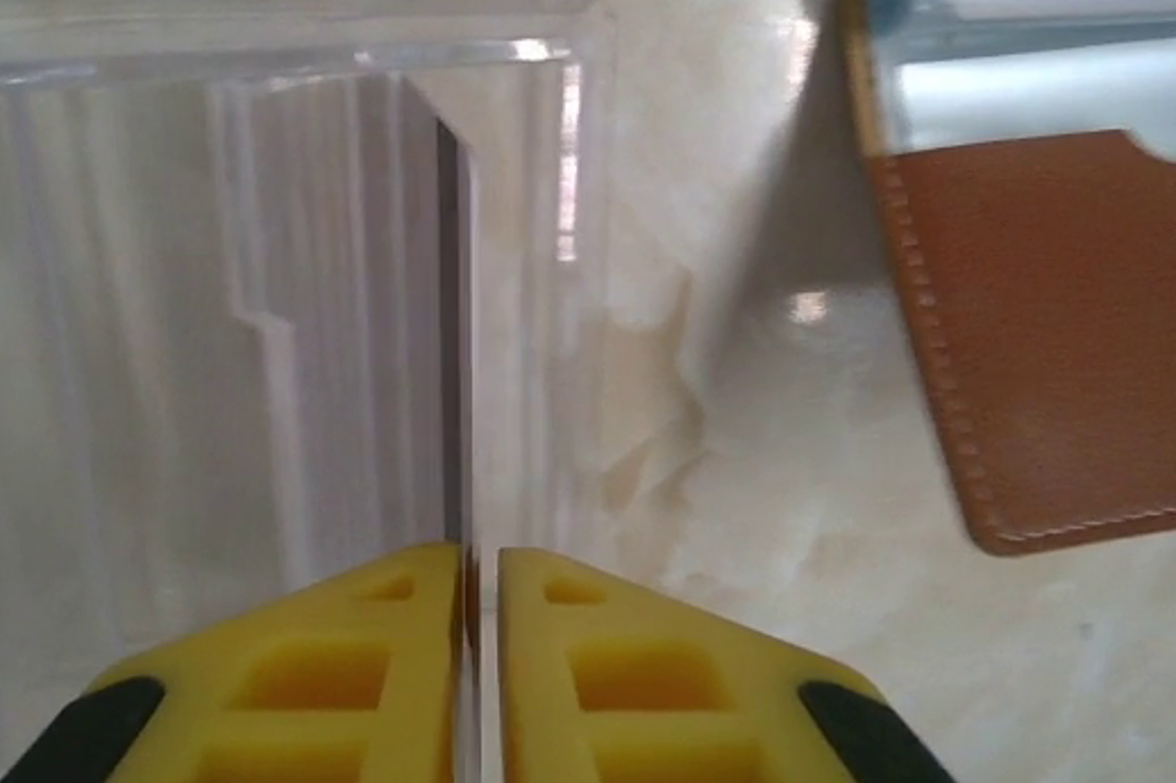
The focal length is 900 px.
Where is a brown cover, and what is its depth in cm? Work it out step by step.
Location: (1052, 257)
Endpoints: (1040, 140), (1082, 542)
Size in pixels = √((1082 − 1040)² + (542 − 140)²) = 404 px
True size ≈ 5.8 cm
Depth = focal length × true size / size in pixels = 900 × 5.8 / 404 = 12.9 cm
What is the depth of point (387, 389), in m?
0.144
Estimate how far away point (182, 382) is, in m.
0.137
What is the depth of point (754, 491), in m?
0.165
